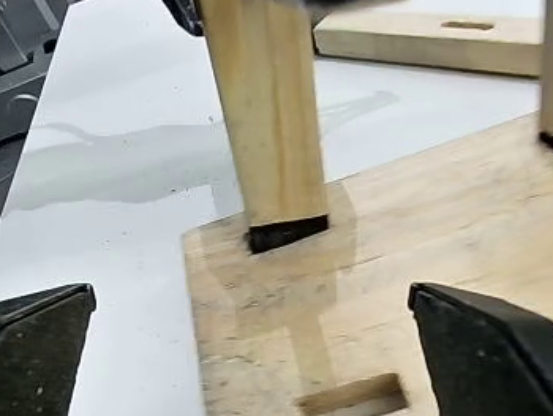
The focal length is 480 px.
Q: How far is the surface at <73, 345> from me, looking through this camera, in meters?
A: Measured from the camera, the surface at <73, 345> is 0.088 meters away.
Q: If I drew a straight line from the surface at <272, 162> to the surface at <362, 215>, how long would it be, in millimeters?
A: From the surface at <272, 162> to the surface at <362, 215> it is 49 millimeters.
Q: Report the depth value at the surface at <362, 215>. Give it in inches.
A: The surface at <362, 215> lies at roughly 8.6 inches from the camera.
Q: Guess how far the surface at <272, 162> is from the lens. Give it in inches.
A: From the lens, the surface at <272, 162> is about 8.0 inches away.
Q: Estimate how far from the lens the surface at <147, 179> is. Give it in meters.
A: Along the camera's viewing axis, the surface at <147, 179> is 0.317 meters out.
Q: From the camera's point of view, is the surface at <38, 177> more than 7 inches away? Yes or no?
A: yes
